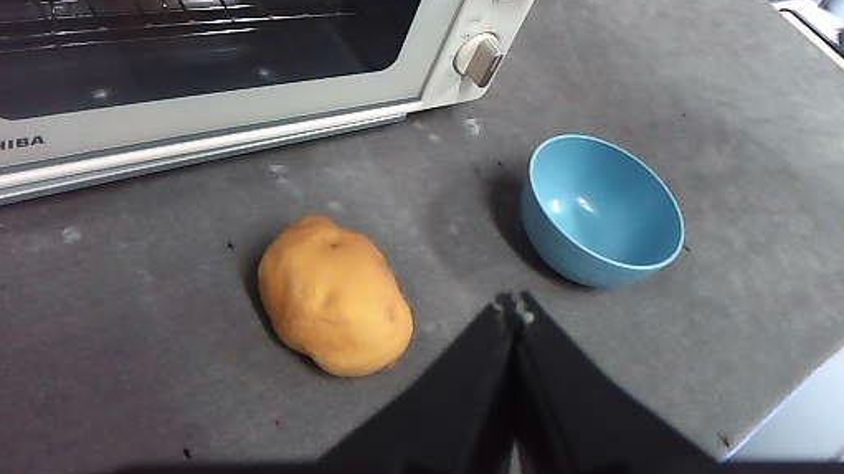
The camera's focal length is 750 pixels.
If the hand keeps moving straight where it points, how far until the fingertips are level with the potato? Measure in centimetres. Looks like 22.6 cm.
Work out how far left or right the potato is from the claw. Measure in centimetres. Around 9.1 cm left.
